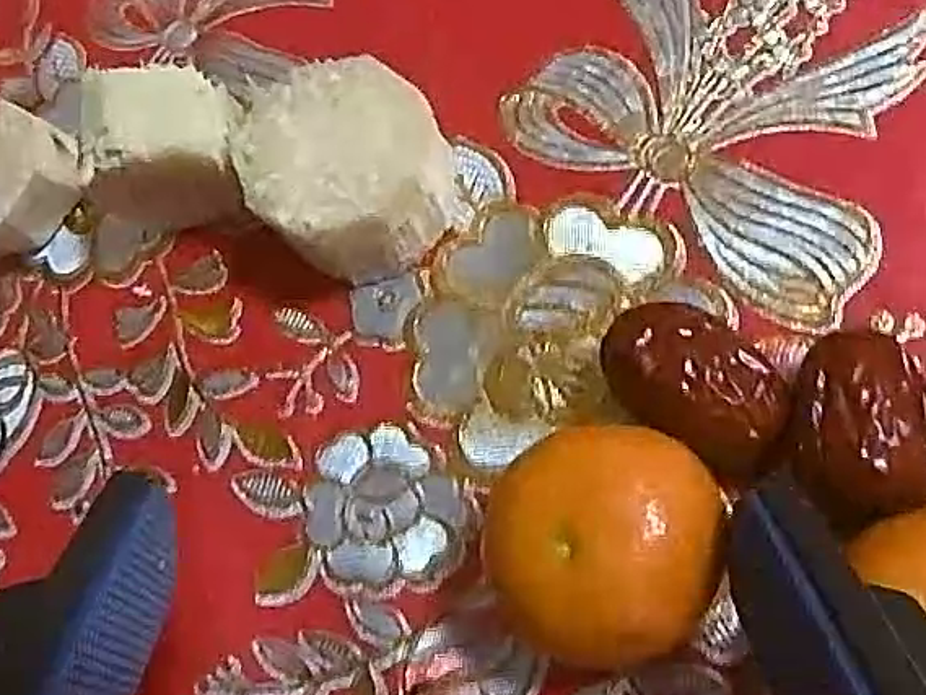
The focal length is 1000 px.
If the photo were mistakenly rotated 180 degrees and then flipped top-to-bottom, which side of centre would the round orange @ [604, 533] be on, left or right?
Left
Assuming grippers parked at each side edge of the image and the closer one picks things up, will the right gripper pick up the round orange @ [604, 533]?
Yes
